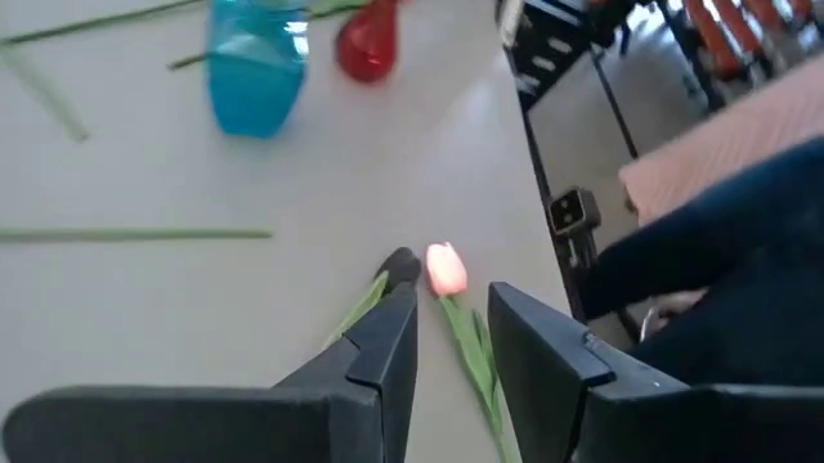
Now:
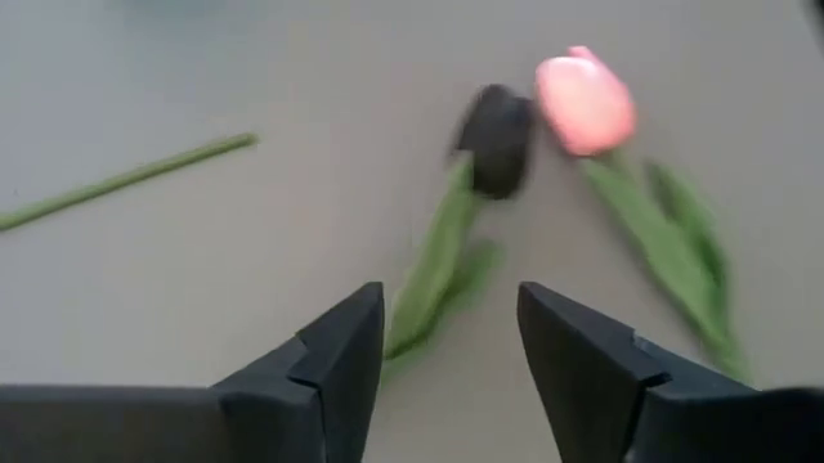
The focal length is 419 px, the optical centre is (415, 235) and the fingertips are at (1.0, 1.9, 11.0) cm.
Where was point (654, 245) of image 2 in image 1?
[467, 348]
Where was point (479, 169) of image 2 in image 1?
[389, 284]
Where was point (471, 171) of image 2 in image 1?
[385, 285]
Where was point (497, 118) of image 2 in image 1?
[403, 263]
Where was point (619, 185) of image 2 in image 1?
[456, 315]
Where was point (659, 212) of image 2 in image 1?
[474, 334]
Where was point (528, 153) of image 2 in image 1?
[414, 285]
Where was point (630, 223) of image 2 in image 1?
[459, 337]
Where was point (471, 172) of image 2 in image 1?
[385, 283]
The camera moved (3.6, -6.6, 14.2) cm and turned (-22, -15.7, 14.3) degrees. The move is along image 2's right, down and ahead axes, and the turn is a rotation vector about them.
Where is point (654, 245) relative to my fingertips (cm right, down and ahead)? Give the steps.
Same point in image 1: (467, 348)
Lens distortion: small
Without the rotation = (467, 348) rotated by (22, 15.7, -14.3) degrees = (596, 155)
Disparity in y = 155 - 245 = -90 px
Pixels from centre = 155 - 235 = -80 px
Depth = (focal length * move down - pixels from centre * move ahead) / disparity = (419 * (-6.6) - (-80) * 14.2) / (-90) = (-2765.4 - (-1136)) / (-90) = -1629.4 / (-90) = 18.1 cm
Right of the camera = (x - centre x) * depth / focal length = (654 - 415) * 18.1 / 419 = 10.3 cm
Down from the camera = (y - centre y) * depth / focal length = (245 - 235) * 18.1 / 419 = 0.4 cm
From the fingertips = (right, down, depth) - fingertips = (10.3, 0.4, 18.1) - (1.0, 1.9, 11.0) = (9.3, -1.5, 7.1) cm
Between the fingers? no
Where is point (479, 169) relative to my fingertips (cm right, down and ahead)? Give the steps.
Same point in image 1: (389, 284)
Lens distortion: small
Without the rotation = (389, 284) rotated by (22, 15.7, -14.3) degrees = (499, 110)
Disparity in y = 110 - 169 = -59 px
Pixels from centre = 110 - 235 = -125 px
Depth = (focal length * move down - pixels from centre * move ahead) / disparity = (419 * (-6.6) - (-125) * 14.2) / (-59) = (-2765.4 - (-1775)) / (-59) = -990.4 / (-59) = 16.8 cm
Right of the camera = (x - centre x) * depth / focal length = (479 - 415) * 16.8 / 419 = 2.6 cm
Down from the camera = (y - centre y) * depth / focal length = (169 - 235) * 16.8 / 419 = -2.6 cm
From the fingertips = (right, down, depth) - fingertips = (2.6, -2.6, 16.8) - (1.0, 1.9, 11.0) = (1.6, -4.5, 5.8) cm
Between the fingers? no
